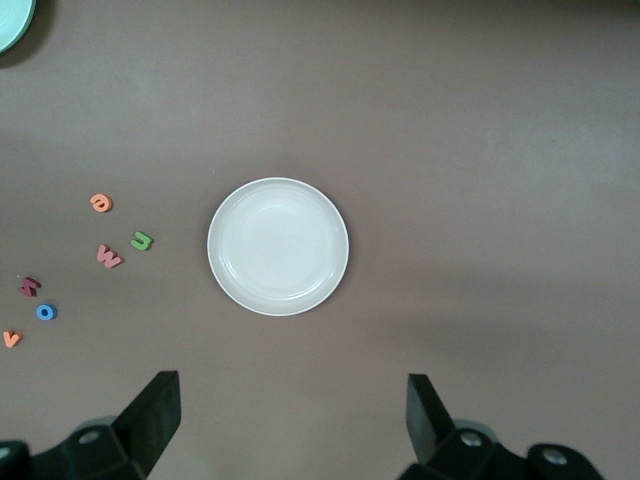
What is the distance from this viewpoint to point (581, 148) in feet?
1.772

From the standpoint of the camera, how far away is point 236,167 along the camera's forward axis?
0.551 metres

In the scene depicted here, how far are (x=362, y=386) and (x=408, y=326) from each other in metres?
0.121

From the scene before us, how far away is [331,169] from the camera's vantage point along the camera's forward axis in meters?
0.550

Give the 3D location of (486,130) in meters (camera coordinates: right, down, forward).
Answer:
(0.229, -0.155, 0.538)

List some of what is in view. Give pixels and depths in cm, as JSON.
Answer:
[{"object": "beige plate", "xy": [225, 275], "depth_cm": 56.4}]

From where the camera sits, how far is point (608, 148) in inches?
21.23

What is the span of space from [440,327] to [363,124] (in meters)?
0.322

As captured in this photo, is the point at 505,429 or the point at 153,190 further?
the point at 505,429

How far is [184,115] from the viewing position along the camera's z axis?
0.539 metres

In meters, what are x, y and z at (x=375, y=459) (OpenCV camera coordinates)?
(0.086, 0.355, 0.626)

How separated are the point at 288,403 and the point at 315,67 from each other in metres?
0.504

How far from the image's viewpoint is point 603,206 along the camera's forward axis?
55.3 centimetres

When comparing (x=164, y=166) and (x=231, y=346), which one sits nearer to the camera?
(x=164, y=166)

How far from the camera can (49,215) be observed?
1.858ft

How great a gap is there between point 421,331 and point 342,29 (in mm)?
446

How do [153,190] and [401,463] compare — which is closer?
[153,190]

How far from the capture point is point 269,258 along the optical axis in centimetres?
56.7
